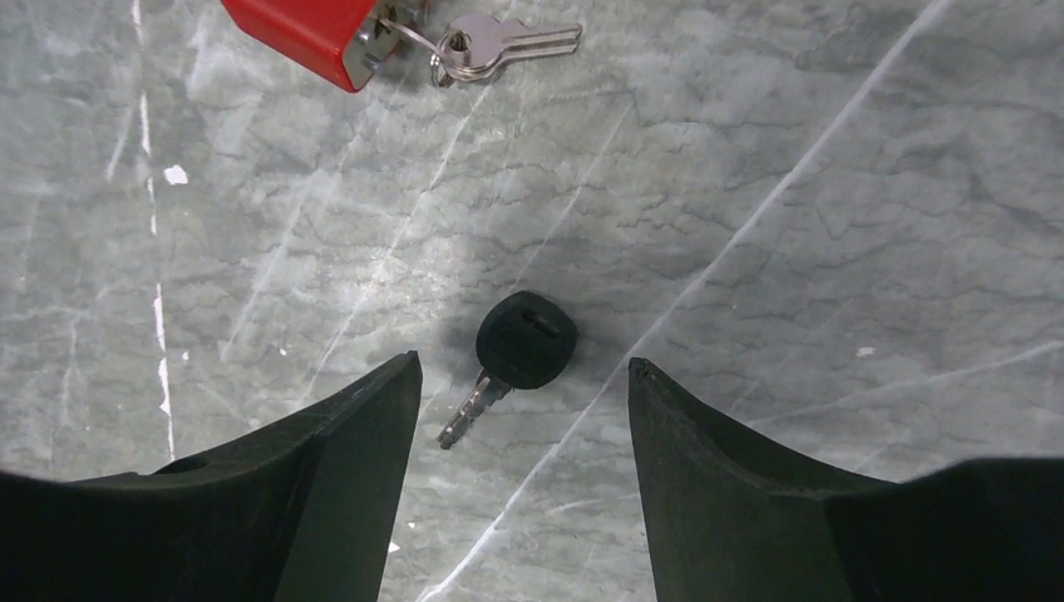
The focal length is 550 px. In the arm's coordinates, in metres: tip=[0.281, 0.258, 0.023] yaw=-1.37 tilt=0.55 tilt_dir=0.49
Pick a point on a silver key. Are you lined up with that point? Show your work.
Silver key: pixel (486, 43)
Going straight down, the gripper lands at: (526, 356)
Offset right in the image ≈ -0.009 m
Offset up in the image ≈ 0.081 m
Image right, in the arm's axes = (cos(yaw), sin(yaw)) = (cos(-1.37), sin(-1.37)) = (0.199, -0.980)
Image up, in the arm's axes = (-sin(yaw), cos(yaw)) = (0.980, 0.199)
Move = offset right × image right + offset up × image up = -0.009 × (0.199, -0.980) + 0.081 × (0.980, 0.199) = (0.078, 0.025) m
New position = tip + move = (0.281, 0.258) + (0.078, 0.025) = (0.359, 0.283) m
Distance to move = √(0.078² + 0.025²) = 0.082 m
Lined up (within 0.02 m)? 0.082 ≥ 0.02, so no
